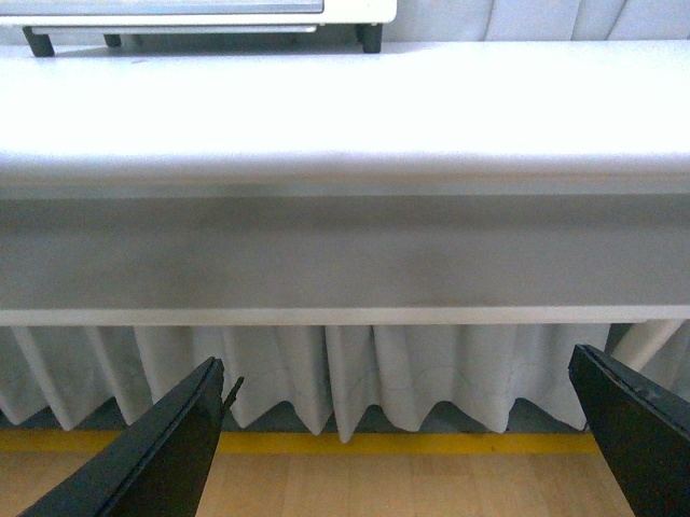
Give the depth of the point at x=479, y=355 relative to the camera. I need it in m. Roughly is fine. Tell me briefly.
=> Approximately 0.81 metres.
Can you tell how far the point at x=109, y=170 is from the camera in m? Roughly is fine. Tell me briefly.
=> Around 0.24 metres.
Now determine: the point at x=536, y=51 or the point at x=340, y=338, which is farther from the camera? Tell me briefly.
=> Farther: the point at x=340, y=338
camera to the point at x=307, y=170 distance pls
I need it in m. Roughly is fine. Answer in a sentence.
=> The camera is 0.24 metres from the point at x=307, y=170.
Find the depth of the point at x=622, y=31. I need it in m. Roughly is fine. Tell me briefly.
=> Roughly 0.54 metres from the viewpoint.
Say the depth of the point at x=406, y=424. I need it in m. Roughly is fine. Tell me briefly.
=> Estimated at 0.86 metres.
